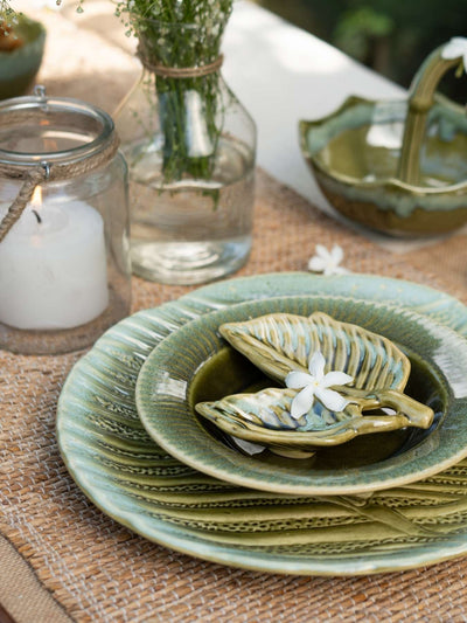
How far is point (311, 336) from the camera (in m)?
0.628
